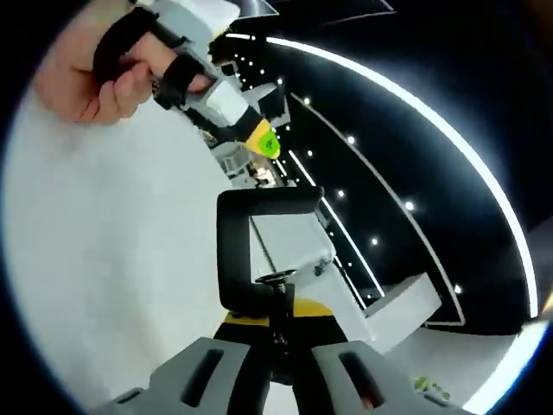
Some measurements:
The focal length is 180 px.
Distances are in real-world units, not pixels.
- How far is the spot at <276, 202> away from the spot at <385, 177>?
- 320.2 centimetres
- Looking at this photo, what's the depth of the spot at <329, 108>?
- 322.3 centimetres
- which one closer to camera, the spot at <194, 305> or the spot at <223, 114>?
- the spot at <223, 114>
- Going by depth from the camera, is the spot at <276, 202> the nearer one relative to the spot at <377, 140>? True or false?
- true
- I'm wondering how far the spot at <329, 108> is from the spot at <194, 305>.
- 386.0 centimetres
